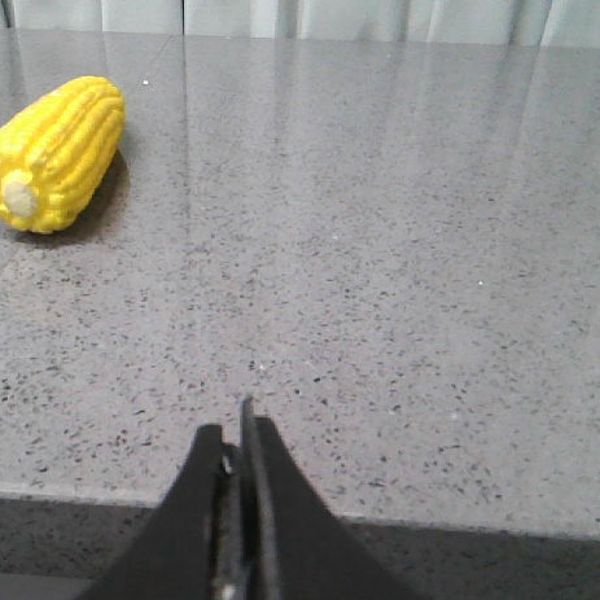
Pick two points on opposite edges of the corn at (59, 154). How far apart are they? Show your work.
True size ≈ 5.2 cm
Edges: (18, 113), (95, 190)
Size in pixels = √((95 - 18)² + (190 - 113)²) = 109 px
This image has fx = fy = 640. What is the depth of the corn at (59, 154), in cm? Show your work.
Distance from the camera = focal length × true size / size in pixels = 640 × 5.2 / 109 = 30.5 cm
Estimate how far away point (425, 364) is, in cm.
23.0
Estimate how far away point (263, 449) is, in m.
0.10
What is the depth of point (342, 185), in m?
0.37
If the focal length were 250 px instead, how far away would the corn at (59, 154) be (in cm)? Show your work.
Distance from the camera = focal length × true size / size in pixels = 250 × 5.2 / 109 = 11.9 cm
